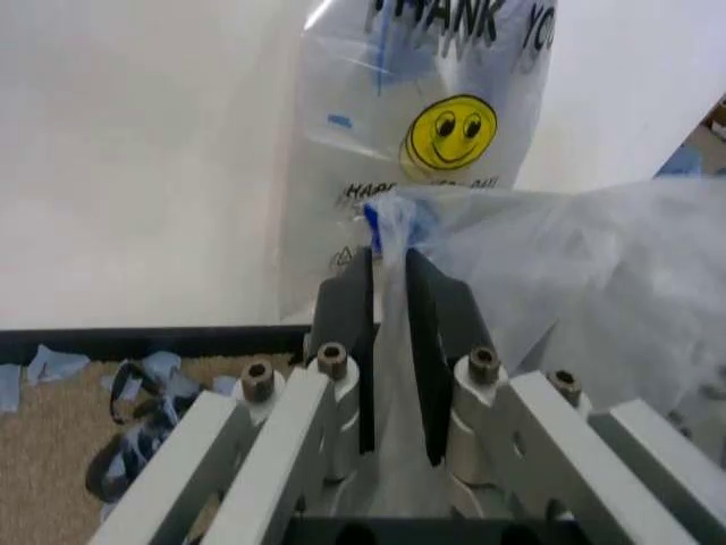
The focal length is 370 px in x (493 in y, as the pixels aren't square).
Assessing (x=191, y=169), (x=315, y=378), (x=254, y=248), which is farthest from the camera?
(x=254, y=248)

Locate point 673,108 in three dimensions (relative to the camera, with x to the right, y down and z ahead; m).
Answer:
(0.451, -0.182, 0.529)

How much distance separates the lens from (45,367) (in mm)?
443

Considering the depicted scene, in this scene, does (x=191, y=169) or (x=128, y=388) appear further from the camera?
(x=128, y=388)

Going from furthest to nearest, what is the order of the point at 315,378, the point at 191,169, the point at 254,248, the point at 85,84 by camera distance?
1. the point at 254,248
2. the point at 191,169
3. the point at 85,84
4. the point at 315,378

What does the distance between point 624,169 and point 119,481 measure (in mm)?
785

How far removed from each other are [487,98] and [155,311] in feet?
1.405

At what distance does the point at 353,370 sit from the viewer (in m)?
0.091

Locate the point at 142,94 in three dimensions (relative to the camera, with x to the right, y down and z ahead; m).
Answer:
(-0.185, -0.115, 0.311)

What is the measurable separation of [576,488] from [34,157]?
1.373 feet

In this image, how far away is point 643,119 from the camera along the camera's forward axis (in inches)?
20.69

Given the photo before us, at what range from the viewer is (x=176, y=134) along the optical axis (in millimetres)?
339

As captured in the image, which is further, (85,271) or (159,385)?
(159,385)

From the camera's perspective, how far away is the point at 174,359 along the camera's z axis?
0.507 meters

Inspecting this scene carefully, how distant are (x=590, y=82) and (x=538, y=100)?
87 mm

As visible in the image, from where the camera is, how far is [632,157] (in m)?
0.570

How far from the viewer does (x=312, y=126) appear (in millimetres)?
318

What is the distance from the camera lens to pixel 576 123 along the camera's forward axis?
1.598ft

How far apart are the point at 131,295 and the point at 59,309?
7.4 cm

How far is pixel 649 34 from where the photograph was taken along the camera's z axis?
0.434 meters

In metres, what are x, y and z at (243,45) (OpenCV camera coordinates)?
(-0.099, -0.146, 0.311)

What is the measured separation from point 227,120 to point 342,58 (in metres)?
0.122

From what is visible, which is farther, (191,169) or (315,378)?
(191,169)
